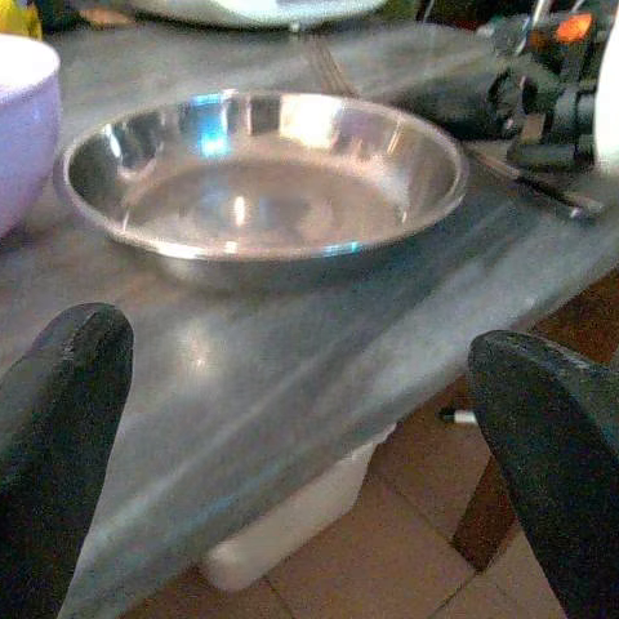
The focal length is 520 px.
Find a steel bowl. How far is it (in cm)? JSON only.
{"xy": [267, 187], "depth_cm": 23.6}
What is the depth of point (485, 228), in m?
0.214
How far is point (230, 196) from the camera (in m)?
0.230
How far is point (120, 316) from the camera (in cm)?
9.5
